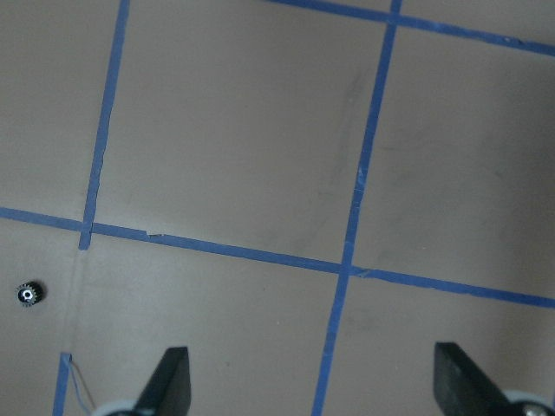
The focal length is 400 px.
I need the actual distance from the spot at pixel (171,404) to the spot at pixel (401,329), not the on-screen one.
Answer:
316mm
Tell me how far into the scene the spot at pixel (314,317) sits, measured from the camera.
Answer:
388mm
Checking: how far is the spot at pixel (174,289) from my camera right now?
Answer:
383mm
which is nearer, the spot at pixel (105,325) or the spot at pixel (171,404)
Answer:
the spot at pixel (171,404)
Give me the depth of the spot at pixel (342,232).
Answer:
384mm
